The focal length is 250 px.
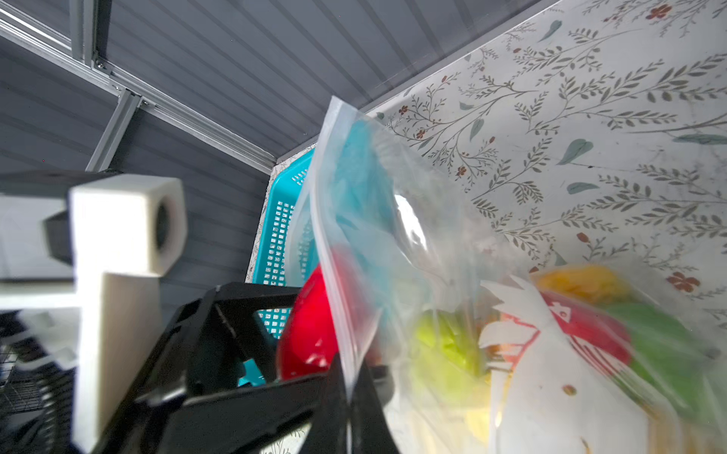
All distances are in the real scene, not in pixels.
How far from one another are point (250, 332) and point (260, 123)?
2.211ft

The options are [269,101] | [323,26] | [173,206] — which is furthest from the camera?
[269,101]

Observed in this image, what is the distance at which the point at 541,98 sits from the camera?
30.3 cm

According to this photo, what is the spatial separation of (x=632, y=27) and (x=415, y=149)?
25.3 centimetres

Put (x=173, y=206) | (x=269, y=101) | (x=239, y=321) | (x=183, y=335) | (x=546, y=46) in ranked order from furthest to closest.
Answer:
(x=269, y=101) > (x=546, y=46) > (x=239, y=321) > (x=183, y=335) > (x=173, y=206)

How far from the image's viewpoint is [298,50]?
49.2cm

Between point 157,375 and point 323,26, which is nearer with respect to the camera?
point 157,375

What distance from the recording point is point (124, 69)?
59.5 centimetres

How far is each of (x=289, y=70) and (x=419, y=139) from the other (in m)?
0.318

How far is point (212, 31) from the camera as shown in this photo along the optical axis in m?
0.479

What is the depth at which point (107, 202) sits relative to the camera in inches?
3.01

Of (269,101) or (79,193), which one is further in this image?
(269,101)

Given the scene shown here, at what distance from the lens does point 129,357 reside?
0.099m

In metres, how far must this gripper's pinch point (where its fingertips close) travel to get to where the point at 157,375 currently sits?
0.078

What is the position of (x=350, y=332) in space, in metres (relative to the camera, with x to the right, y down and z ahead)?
(0.000, 0.035, 0.084)

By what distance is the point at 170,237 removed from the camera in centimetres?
9.5

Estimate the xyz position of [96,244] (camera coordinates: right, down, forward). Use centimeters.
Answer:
(-7.7, 0.7, 7.8)

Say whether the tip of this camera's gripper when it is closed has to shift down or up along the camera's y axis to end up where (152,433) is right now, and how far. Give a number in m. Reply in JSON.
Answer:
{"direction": "down", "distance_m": 0.022}

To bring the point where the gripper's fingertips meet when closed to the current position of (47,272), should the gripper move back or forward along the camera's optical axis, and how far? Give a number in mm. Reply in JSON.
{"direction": "back", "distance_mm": 17}

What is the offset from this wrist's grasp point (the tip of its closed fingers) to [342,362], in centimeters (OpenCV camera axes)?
(-0.1, -0.8, -1.4)

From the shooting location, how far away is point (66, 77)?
0.550 metres

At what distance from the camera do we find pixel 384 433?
61 millimetres

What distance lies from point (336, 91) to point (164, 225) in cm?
55.4

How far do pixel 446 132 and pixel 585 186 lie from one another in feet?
0.608

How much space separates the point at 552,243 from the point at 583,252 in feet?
0.079

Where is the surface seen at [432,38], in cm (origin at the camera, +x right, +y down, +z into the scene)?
(13.9, -29.1, 43.4)

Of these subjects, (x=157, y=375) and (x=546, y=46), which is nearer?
(x=157, y=375)
